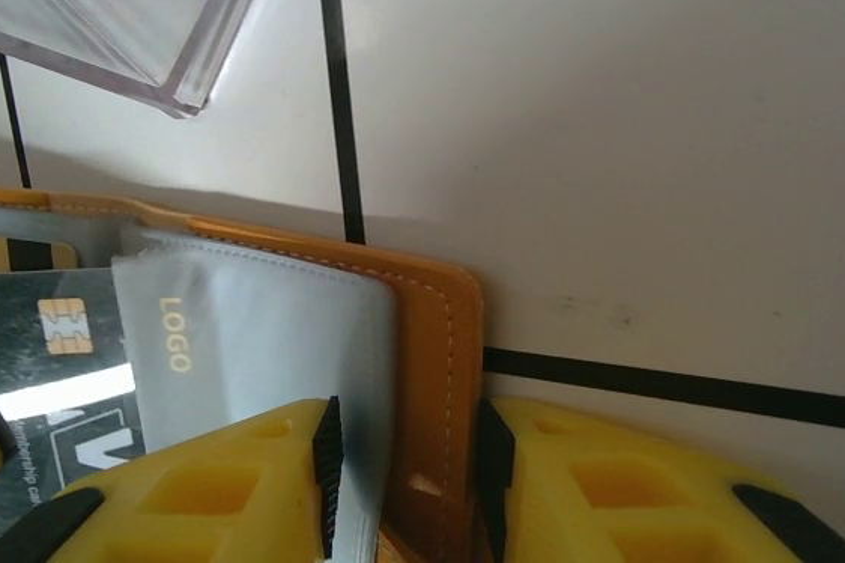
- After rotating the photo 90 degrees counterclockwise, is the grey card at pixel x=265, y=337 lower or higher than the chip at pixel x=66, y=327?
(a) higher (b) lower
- a
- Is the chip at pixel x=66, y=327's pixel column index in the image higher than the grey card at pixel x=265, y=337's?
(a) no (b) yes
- a
